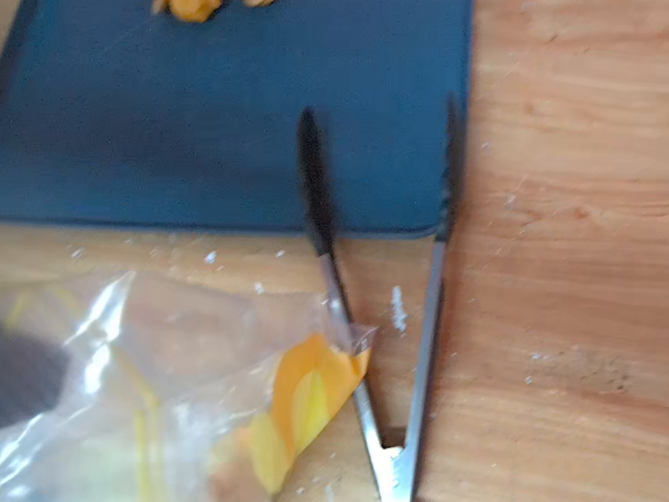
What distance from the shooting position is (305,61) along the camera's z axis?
1.248ft

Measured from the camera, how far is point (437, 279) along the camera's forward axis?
27.8 cm

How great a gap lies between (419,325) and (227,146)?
0.192m

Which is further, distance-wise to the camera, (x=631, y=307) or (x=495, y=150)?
(x=495, y=150)

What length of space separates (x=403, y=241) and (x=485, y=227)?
0.056 metres

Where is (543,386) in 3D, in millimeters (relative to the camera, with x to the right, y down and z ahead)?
(126, 76, 254)

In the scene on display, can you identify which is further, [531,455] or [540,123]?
[540,123]

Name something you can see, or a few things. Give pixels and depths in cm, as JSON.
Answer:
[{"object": "blue tray", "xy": [138, 128], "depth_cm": 39.7}]

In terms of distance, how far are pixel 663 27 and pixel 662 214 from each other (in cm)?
14.3

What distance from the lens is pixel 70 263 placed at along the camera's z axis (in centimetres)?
37.5

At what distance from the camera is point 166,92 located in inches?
15.85

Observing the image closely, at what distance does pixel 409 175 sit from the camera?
0.322 meters

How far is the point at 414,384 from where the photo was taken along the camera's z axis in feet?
0.905

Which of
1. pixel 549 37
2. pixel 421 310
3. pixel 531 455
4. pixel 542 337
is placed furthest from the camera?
pixel 549 37

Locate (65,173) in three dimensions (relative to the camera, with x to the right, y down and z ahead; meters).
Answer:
(-0.196, -0.051, 0.399)

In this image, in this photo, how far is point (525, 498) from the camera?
0.236 metres

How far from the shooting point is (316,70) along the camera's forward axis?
0.374 m

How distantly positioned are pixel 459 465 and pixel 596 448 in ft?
0.262
